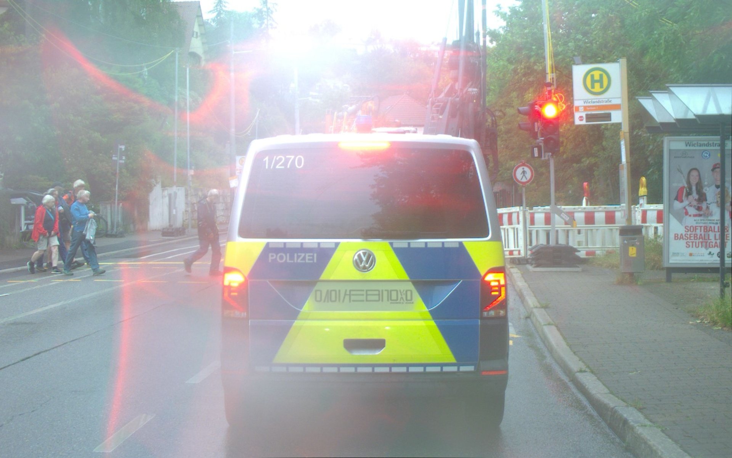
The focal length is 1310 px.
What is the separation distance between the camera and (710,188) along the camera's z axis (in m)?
19.8

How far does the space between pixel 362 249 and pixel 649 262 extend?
12548 mm

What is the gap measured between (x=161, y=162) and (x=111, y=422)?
122 ft

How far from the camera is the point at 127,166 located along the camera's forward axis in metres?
43.8

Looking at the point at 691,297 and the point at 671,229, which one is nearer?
the point at 691,297

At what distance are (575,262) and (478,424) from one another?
15479mm

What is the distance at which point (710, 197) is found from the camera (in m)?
19.8

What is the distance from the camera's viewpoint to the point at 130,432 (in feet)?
28.2

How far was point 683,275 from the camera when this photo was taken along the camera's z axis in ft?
65.6

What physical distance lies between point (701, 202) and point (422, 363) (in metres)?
12.9

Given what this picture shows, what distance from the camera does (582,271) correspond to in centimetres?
2295

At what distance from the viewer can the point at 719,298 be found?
17.3 metres

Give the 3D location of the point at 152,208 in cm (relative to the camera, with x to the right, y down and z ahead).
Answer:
(-748, -56, 4630)

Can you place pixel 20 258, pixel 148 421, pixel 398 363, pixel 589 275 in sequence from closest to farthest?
pixel 398 363 < pixel 148 421 < pixel 589 275 < pixel 20 258

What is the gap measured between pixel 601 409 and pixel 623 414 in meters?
0.74

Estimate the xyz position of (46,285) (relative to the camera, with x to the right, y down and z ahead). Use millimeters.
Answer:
(-5105, 979, 21011)

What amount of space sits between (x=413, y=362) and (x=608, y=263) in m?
17.0

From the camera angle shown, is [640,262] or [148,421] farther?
[640,262]

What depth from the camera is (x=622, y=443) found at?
8241 mm

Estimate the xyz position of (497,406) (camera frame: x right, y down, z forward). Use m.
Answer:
(0.81, 1.09, 7.87)

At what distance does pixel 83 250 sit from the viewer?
23.8m

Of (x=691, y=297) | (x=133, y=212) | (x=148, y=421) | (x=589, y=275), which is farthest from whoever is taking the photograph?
(x=133, y=212)
